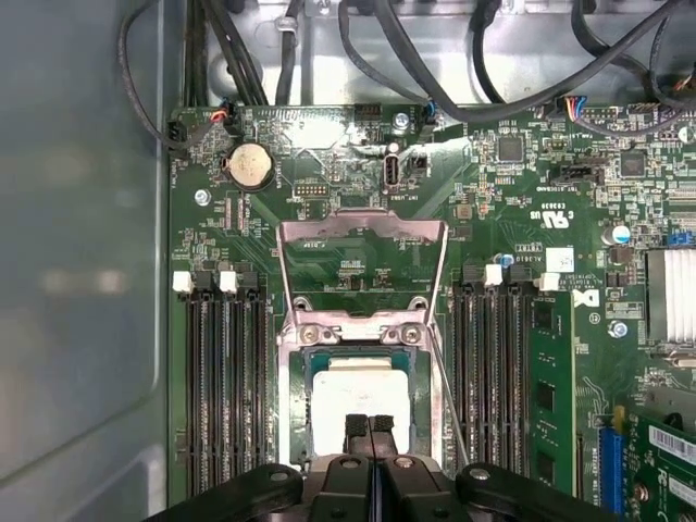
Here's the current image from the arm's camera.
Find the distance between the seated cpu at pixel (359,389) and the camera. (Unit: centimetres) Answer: 19.2 cm
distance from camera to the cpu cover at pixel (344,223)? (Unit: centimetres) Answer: 20.3 cm
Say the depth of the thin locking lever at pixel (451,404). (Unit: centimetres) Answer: 19.7 cm
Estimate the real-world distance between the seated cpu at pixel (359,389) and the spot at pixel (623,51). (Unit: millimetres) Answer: 189 mm
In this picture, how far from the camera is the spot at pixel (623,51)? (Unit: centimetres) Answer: 18.7 cm
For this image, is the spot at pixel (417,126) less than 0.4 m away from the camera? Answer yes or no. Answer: Yes
